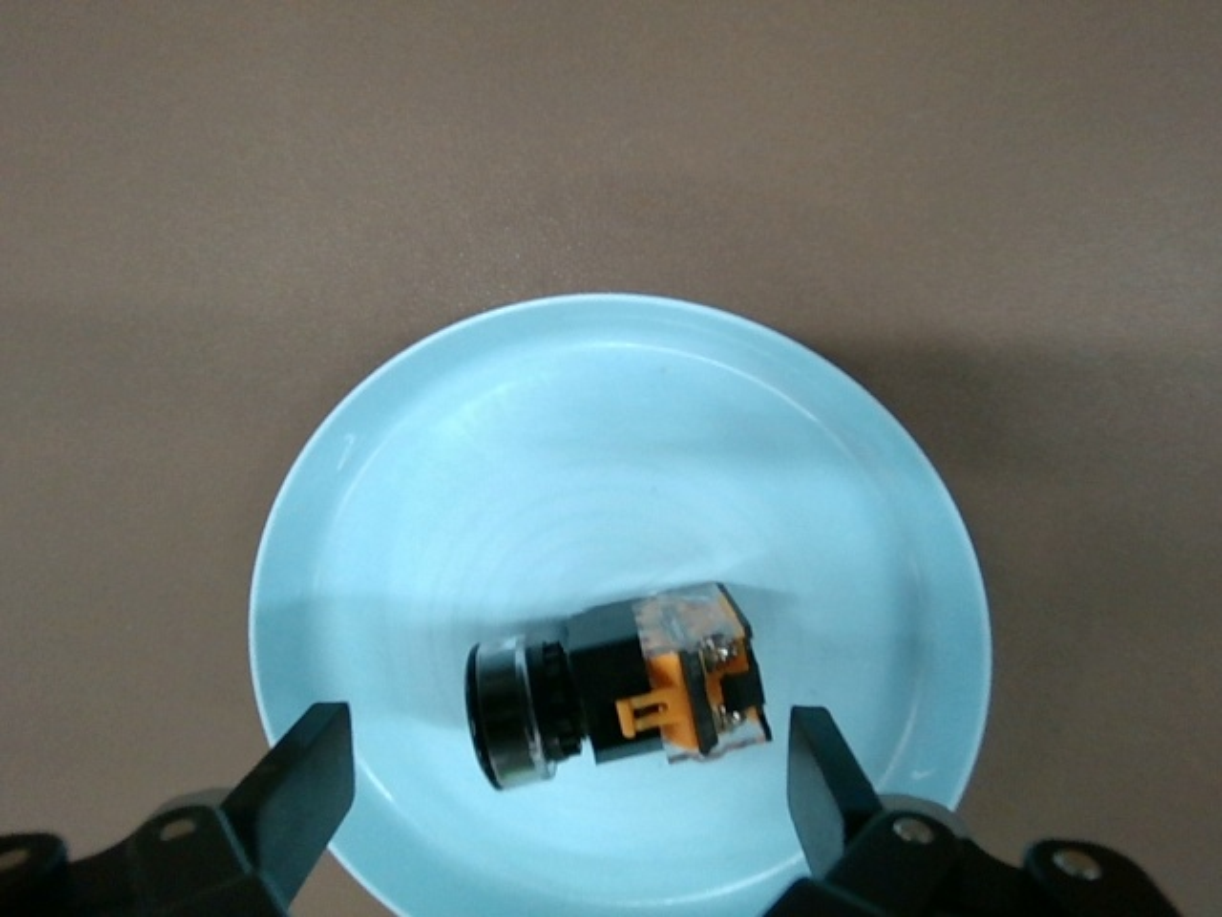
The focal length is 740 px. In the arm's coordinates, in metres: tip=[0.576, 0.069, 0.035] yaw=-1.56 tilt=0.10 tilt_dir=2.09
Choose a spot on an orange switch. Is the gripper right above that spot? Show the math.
Orange switch: pixel (615, 684)
Spot straight below the gripper: (575, 730)
Offset right in the image ≈ 0.009 m
Offset up in the image ≈ 0.012 m
Image right, in the arm's axes = (cos(yaw), sin(yaw)) = (cos(-1.56), sin(-1.56)) = (0.011, -1.000)
Image up, in the arm's axes = (-sin(yaw), cos(yaw)) = (1.000, 0.011)
Move = offset right × image right + offset up × image up = 0.009 × (0.011, -1.000) + 0.012 × (1.000, 0.011) = (0.012, -0.009) m
Goal = tip + move = (0.576, 0.069) + (0.012, -0.009) = (0.588, 0.060) m
Length of the move = √(0.012² + (-0.009)²) = 0.015 m
Lined up (within 0.02 m)? 0.015 < 0.02, so yes
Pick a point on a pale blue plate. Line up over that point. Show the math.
Pale blue plate: pixel (571, 400)
Spot straight below the gripper: (575, 730)
Offset right in the image ≈ -0.003 m
Offset up in the image ≈ 0.075 m
Image right, in the arm's axes = (cos(yaw), sin(yaw)) = (cos(-1.56), sin(-1.56)) = (0.011, -1.000)
Image up, in the arm's axes = (-sin(yaw), cos(yaw)) = (1.000, 0.011)
Move = offset right × image right + offset up × image up = -0.003 × (0.011, -1.000) + 0.075 × (1.000, 0.011) = (0.075, 0.004) m
Goal = tip + move = (0.576, 0.069) + (0.075, 0.004) = (0.651, 0.073) m
Length of the move = √(0.075² + 0.004²) = 0.075 m
Lined up already (within 0.02 m)? 0.075 ≥ 0.02, so no
